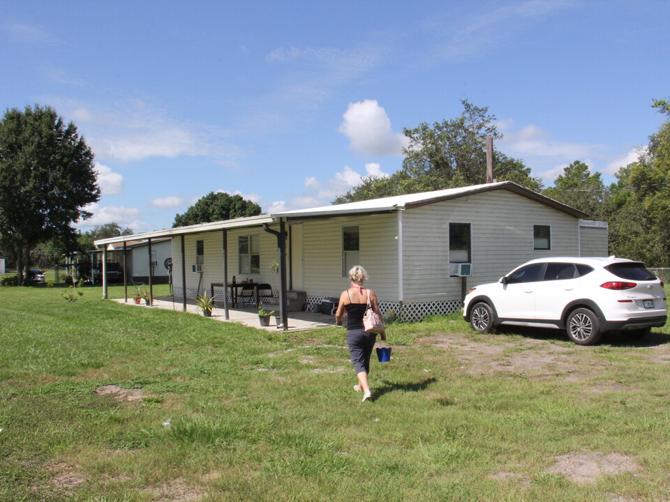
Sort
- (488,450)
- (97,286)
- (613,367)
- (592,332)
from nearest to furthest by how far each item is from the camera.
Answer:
(488,450)
(613,367)
(592,332)
(97,286)

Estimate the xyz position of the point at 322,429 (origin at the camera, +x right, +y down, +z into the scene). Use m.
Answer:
(-0.11, 1.59, 4.83)

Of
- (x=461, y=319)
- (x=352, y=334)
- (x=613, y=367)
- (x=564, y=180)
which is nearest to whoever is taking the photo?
(x=352, y=334)

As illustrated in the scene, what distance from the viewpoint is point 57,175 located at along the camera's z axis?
36203 millimetres

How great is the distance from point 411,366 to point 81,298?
751 inches

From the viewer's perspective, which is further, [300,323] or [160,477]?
[300,323]

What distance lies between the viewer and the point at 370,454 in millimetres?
4217

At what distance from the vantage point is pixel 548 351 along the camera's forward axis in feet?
28.7

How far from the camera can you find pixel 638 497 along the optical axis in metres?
3.35

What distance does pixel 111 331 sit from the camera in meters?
11.6

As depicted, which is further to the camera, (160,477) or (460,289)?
(460,289)

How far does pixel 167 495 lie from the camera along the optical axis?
3580 millimetres

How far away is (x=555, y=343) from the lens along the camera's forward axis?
949 centimetres

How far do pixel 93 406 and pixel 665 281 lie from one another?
2264cm

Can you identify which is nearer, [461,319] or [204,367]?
[204,367]

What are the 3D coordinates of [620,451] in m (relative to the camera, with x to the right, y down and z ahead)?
(2.21, 1.55, 4.15)

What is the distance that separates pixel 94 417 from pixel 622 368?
254 inches

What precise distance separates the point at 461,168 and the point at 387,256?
24808 mm

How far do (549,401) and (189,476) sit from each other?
144 inches

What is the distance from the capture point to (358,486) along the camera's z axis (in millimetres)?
3624

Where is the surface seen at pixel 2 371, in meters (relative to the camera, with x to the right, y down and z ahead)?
(-4.44, 1.62, 7.38)

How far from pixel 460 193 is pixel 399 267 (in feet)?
8.14

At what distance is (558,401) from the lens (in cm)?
554
